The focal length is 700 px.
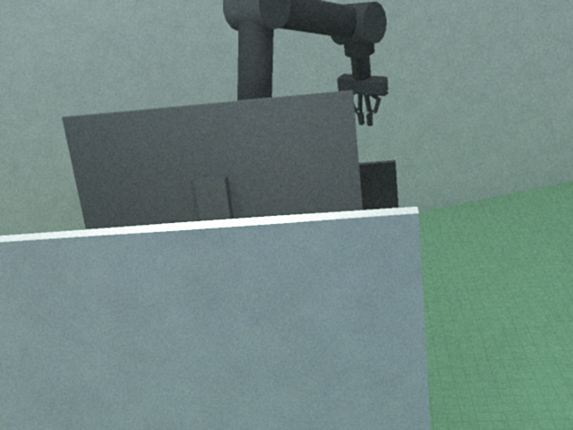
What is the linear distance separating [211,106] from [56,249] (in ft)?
1.683

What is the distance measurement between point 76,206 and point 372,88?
2.448m

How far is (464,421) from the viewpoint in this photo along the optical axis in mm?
2268

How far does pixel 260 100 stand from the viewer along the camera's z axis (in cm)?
118.1

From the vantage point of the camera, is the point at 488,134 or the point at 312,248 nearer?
the point at 312,248

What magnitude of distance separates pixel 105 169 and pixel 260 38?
0.407m

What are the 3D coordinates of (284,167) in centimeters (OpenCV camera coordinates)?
(-0.4, -8.3, 121.3)

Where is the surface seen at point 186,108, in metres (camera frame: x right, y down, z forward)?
(-0.172, -0.183, 1.203)

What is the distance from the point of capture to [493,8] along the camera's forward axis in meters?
4.035

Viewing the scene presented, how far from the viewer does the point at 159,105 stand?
3679 millimetres

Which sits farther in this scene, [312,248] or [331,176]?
[331,176]

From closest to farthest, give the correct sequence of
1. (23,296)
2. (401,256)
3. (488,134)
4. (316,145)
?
(401,256), (23,296), (316,145), (488,134)

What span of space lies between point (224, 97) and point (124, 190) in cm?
255.9

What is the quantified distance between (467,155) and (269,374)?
3.700 metres

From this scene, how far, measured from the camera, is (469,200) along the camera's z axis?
4.344 meters

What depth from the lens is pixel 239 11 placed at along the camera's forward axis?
138.4 cm

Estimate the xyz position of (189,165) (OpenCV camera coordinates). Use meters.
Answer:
(-0.172, -0.088, 1.235)

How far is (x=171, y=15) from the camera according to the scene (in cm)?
357.1

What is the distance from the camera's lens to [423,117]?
4106 millimetres

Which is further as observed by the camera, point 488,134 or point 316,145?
point 488,134

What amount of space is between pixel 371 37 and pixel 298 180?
0.530 m

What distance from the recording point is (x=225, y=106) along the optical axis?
3.911 feet

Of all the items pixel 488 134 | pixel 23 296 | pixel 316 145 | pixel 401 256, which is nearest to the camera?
pixel 401 256
